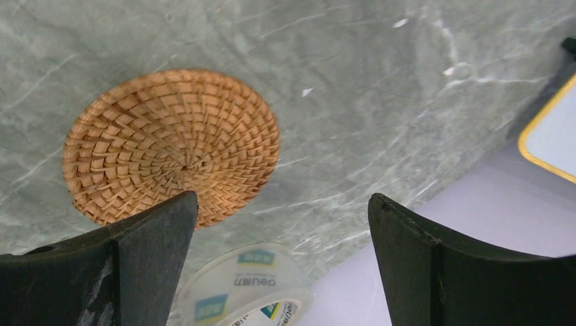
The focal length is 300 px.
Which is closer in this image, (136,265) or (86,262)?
(86,262)

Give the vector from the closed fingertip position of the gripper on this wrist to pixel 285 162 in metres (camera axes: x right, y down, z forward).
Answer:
(0.001, -0.018, 0.048)

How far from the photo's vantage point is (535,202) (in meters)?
0.370

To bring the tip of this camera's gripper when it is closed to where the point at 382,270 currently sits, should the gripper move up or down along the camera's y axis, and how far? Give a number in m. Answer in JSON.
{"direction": "down", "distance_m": 0.028}

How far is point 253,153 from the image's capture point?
0.170 meters

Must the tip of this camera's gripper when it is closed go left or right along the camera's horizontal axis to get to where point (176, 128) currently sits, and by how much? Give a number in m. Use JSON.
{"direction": "left", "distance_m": 0.049}

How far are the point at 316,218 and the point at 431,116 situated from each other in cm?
13.1

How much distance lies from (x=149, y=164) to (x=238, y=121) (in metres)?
0.048

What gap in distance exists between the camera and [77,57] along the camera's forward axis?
10.7cm

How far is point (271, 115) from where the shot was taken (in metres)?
0.162

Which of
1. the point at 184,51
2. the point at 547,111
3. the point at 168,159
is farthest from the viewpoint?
the point at 547,111

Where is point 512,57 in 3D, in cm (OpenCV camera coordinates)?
(18.5, -8.8, 24.6)

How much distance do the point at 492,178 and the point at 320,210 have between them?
0.290 metres

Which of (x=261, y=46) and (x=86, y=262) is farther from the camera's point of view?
(x=261, y=46)

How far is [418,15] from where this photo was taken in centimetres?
17.0

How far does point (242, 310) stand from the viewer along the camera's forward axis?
0.701 ft

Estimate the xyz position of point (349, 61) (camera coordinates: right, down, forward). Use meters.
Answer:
(0.032, -0.057, 0.169)

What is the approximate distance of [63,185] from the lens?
0.135 m

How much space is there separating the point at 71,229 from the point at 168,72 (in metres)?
0.100

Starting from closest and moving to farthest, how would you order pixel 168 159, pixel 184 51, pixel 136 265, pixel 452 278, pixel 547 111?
pixel 452 278, pixel 136 265, pixel 184 51, pixel 168 159, pixel 547 111

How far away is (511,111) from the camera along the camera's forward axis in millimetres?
312

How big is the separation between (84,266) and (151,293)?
0.127ft

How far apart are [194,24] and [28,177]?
0.097 meters

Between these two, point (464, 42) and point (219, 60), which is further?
point (464, 42)

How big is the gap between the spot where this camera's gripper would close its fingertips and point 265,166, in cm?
3.9

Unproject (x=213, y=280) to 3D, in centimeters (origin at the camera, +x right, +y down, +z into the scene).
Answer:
(-6.1, 9.2, 22.6)

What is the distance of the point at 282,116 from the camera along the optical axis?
0.171 m
